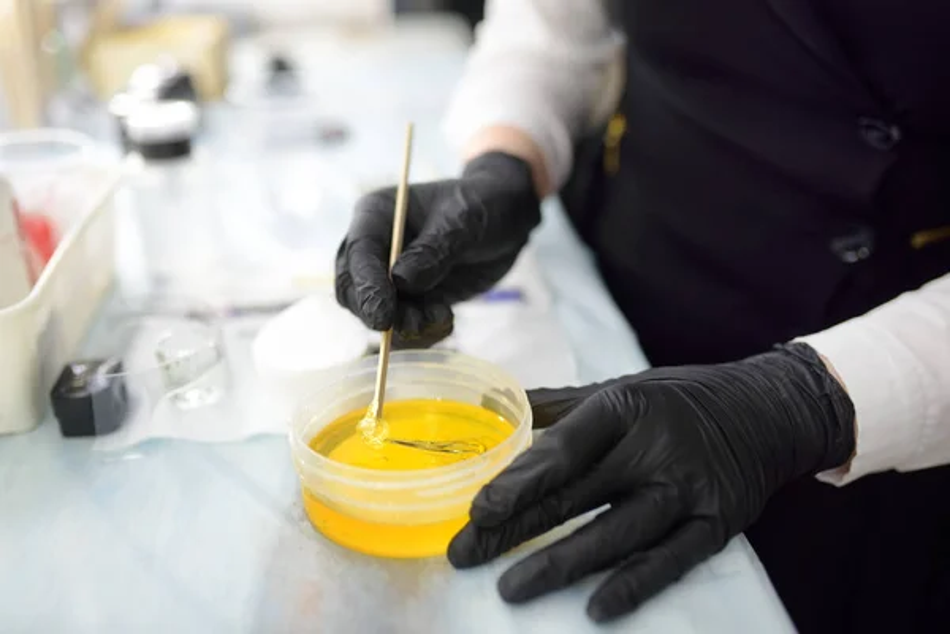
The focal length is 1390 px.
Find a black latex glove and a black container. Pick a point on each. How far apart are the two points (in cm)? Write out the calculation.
Black latex glove: at (657, 471), depth: about 61.3 cm
Black container: at (91, 398), depth: about 68.3 cm
Offset in the image plane: about 27.1 cm
Depth offset = 68.3 - 61.3 = 7.0 cm
Total distance = sqrt(offset in the image plane^2 + depth offset^2) = sqrt(27.1^2 + 7.0^2) = 28.0 cm
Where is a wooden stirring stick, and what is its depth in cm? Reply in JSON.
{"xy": [385, 346], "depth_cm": 68.1}
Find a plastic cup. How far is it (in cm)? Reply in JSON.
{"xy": [417, 490], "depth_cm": 60.3}
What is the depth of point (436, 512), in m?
0.61
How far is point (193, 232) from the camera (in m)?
0.94
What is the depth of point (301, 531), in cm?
63.7
